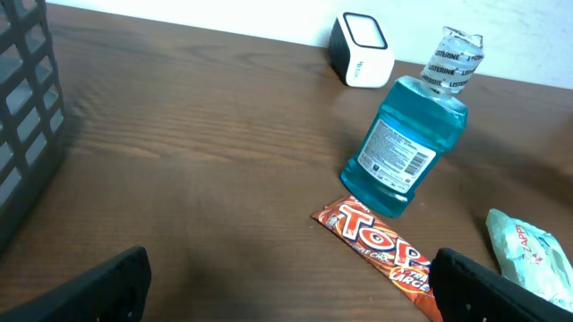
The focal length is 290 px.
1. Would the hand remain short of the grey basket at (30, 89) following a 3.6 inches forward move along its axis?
yes
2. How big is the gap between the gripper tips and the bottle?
~7.6 inches
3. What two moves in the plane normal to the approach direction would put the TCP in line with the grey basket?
left by 6.8 inches; up by 1.2 inches
